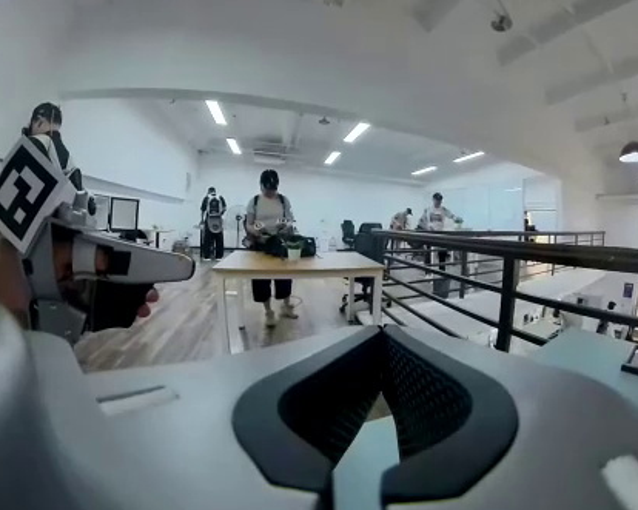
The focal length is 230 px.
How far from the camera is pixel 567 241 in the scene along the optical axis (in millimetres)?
2793

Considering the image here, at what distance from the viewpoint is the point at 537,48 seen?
1259 millimetres

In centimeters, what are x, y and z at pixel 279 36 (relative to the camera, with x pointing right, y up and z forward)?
(-51.5, 197.1, 163.6)

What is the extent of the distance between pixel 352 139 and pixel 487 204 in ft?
10.473

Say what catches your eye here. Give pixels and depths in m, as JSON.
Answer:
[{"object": "wooden table", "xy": [296, 268], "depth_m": 1.591}]

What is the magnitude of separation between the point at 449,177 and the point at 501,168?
123.5cm

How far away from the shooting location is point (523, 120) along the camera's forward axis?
2.222 m

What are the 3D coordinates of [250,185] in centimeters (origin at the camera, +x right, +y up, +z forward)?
(-179.4, 169.7, 584.6)

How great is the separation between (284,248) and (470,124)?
8.586 ft

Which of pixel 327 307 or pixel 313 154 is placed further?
pixel 313 154

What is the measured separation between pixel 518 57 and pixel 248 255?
397.4 centimetres

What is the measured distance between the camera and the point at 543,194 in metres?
2.978

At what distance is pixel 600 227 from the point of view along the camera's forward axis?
118.93 inches

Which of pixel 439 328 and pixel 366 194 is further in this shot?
pixel 366 194

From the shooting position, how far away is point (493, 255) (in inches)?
33.51

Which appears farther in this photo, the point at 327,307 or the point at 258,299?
the point at 327,307

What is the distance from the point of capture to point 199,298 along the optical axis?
9.920ft

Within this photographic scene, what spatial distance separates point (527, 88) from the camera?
2.063m
